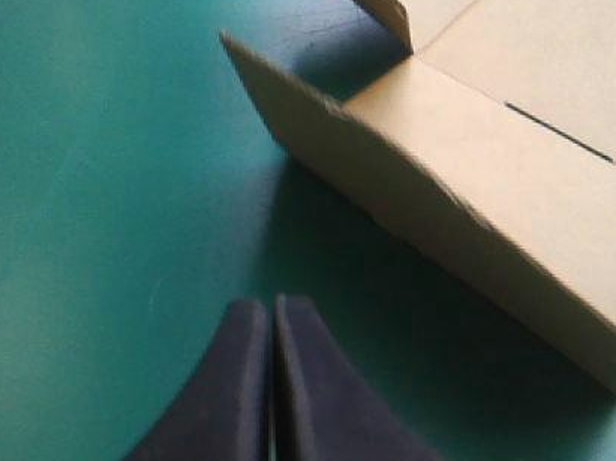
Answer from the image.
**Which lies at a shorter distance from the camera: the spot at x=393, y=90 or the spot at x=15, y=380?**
the spot at x=15, y=380

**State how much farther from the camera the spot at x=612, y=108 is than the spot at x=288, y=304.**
~271 millimeters

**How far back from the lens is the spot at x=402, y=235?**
~338 millimeters

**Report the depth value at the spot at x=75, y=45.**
~438 millimeters

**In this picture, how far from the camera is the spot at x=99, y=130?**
~389 millimeters

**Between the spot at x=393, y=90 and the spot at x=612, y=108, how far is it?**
~109 millimeters

